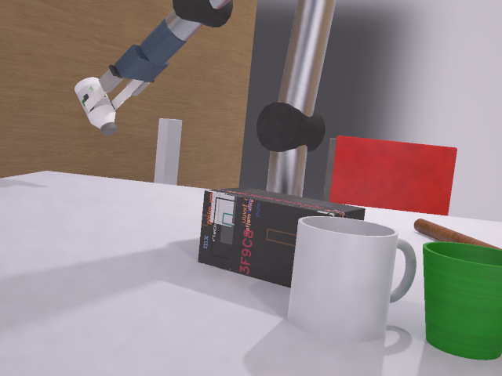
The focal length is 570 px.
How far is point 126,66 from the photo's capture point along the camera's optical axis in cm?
105.5

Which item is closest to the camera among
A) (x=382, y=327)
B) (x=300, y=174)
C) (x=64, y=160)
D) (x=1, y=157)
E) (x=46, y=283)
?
(x=382, y=327)

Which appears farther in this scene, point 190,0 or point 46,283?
point 190,0

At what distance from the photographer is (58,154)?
13.075ft

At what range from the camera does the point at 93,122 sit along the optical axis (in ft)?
3.737

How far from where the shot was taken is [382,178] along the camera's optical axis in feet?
6.867

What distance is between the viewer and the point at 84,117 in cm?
413.7

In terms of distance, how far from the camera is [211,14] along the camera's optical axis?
99.4cm

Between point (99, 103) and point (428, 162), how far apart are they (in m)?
1.329

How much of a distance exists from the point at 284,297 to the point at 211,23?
609mm

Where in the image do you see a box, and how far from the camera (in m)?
[259, 230], 0.627 m

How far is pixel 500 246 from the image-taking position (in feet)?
3.258

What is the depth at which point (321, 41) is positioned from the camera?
0.824 metres

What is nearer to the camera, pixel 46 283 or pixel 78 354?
pixel 78 354

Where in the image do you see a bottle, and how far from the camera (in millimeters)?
(100, 110), 1128 millimeters

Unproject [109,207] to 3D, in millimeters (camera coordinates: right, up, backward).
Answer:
(-244, -33, -989)

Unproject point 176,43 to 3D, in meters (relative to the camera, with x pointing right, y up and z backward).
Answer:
(-0.135, 0.261, -1.036)

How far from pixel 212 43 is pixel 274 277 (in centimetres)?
494.4
